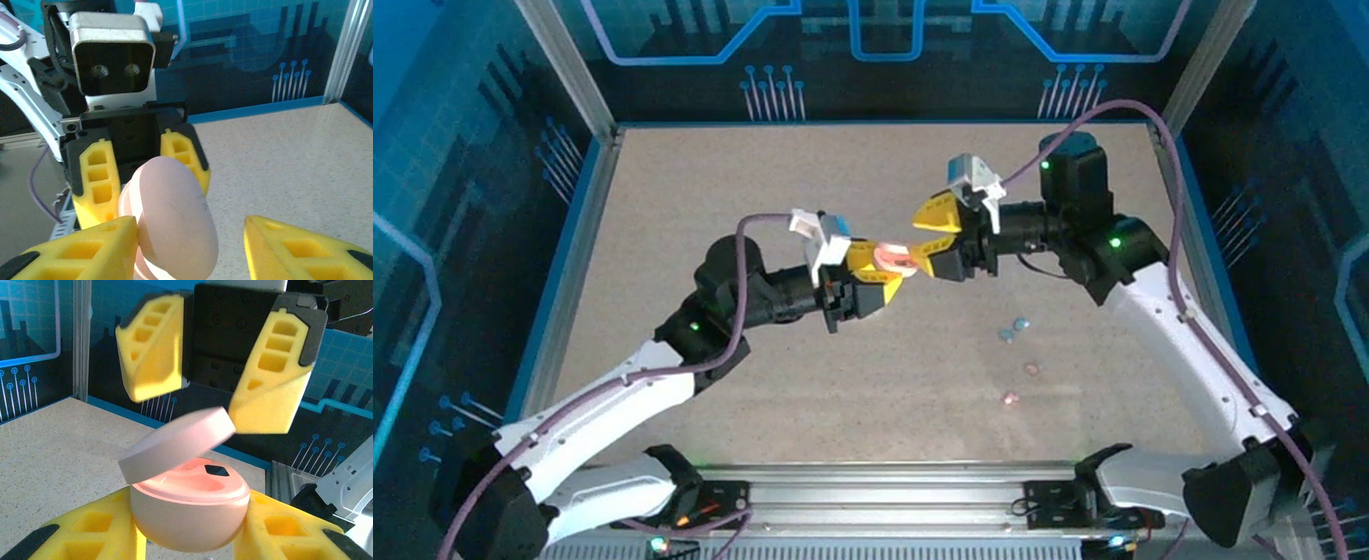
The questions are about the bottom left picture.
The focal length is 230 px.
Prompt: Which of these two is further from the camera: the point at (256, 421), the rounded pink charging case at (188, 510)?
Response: the point at (256, 421)

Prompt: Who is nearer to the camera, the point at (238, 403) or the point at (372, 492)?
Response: the point at (238, 403)

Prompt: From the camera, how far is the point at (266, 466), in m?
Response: 0.719 m

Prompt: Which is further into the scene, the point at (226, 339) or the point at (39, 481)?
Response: the point at (39, 481)

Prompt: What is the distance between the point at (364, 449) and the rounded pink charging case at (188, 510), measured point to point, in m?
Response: 0.393 m

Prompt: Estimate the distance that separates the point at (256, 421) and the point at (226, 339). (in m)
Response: 0.079 m

